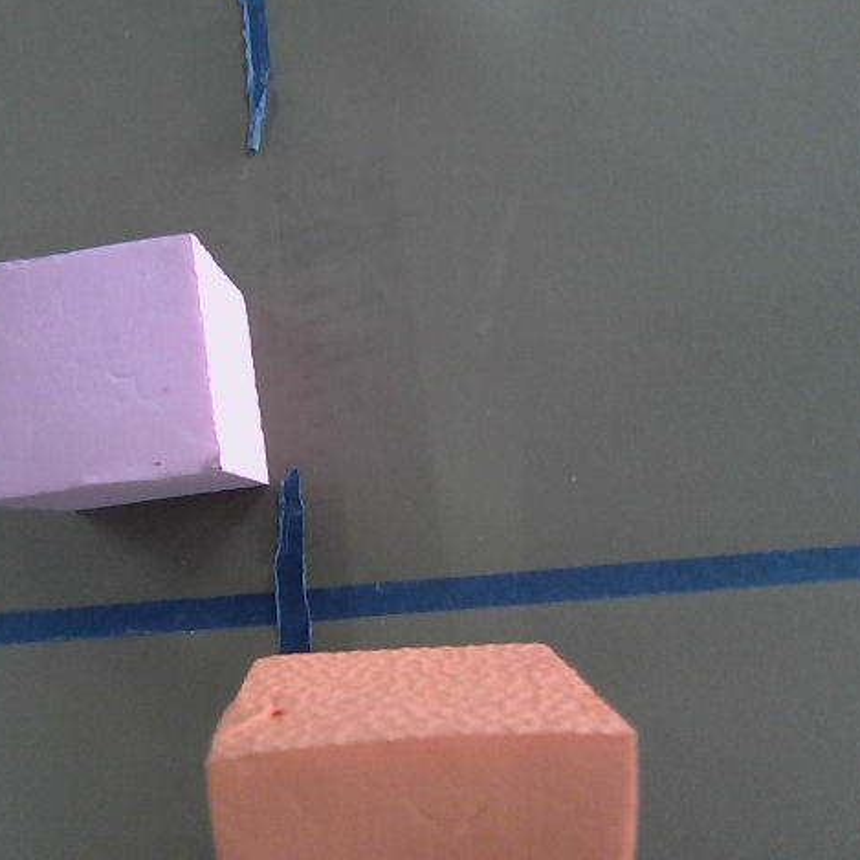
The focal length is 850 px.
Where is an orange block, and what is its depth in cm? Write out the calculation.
Location: (450, 750)
Opposite edges: (211, 751), (637, 751)
Apparent size = 637 - 211 = 426 px
Physical size ~ 6.0 cm
Distance from the camera = focal length * physical size / apparent size = 850 * 6.0 / 426 = 12.0 cm
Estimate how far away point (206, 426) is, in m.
0.203
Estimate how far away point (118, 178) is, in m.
0.278
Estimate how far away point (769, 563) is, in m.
0.247
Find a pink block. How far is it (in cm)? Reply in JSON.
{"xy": [107, 356], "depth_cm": 20.8}
